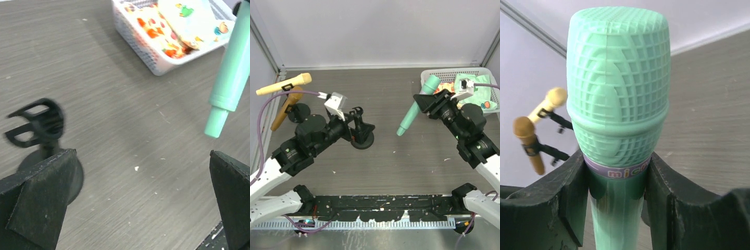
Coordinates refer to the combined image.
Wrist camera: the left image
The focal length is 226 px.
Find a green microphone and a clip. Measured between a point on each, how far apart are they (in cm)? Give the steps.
Green microphone: pixel (236, 62), depth ≈ 23.1 cm
Clip: pixel (36, 123), depth ≈ 20.1 cm
Gap in the image plane ≈ 20.2 cm
Depth gap = 23.1 - 20.1 = 3.0 cm
Distance = √(gap in the image plane² + depth gap²) = √(20.2² + 3.0²) = 20.4 cm
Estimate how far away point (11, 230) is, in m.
0.078
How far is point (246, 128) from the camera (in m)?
0.616
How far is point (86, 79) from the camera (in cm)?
51.4
